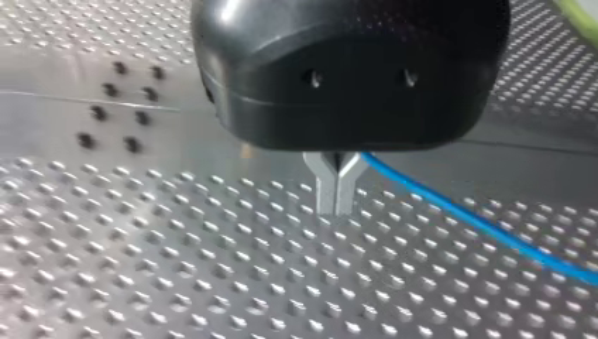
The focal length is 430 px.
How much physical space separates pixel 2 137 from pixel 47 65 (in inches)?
3.46

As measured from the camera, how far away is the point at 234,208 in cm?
27.4

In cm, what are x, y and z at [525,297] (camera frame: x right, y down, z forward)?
(13.3, 6.9, 25.9)

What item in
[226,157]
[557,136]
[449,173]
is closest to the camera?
[226,157]

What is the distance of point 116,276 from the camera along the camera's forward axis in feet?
0.753

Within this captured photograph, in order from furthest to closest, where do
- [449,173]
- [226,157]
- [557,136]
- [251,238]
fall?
[557,136] > [449,173] > [226,157] > [251,238]

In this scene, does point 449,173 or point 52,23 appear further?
point 52,23

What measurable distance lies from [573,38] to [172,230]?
557 mm

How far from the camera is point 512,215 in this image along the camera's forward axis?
12.12 inches

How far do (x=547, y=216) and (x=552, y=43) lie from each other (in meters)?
0.318

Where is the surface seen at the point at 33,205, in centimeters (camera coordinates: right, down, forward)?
(-15.9, 1.3, 25.2)

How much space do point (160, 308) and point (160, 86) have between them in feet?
0.644

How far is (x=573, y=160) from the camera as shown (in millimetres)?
365

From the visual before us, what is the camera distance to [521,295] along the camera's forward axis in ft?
0.854

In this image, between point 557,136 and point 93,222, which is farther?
point 557,136

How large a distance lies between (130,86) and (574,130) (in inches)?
15.52

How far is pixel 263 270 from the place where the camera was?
0.805 feet

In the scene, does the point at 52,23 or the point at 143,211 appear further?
the point at 52,23

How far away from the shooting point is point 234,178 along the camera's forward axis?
0.955 ft

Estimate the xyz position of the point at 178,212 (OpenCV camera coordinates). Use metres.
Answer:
(-0.077, 0.018, 0.264)

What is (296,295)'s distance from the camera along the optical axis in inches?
9.34

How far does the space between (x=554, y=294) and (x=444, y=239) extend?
72 millimetres

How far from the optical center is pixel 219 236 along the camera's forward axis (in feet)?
0.842
